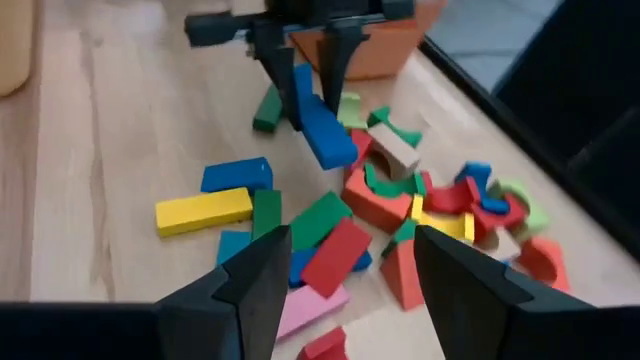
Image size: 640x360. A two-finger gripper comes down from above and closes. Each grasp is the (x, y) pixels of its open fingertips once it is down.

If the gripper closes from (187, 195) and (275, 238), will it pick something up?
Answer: Yes

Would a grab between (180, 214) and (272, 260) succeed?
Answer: No

